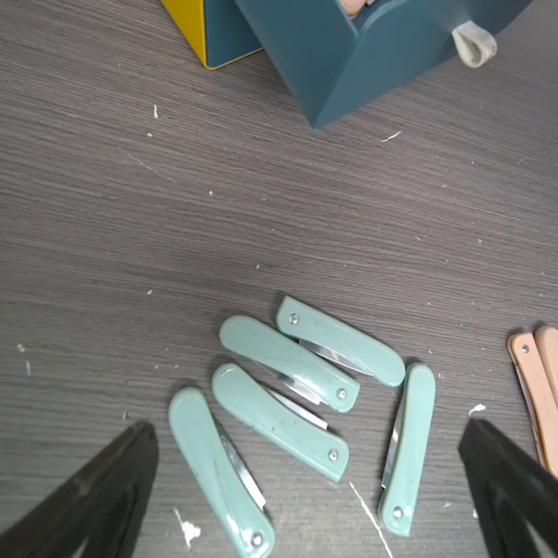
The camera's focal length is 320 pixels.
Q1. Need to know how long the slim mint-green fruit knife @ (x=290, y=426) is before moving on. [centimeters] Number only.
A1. 9.7

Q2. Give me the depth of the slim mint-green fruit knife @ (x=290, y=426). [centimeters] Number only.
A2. 19.8

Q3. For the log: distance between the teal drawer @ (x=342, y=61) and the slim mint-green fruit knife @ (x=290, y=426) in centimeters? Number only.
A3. 18.4

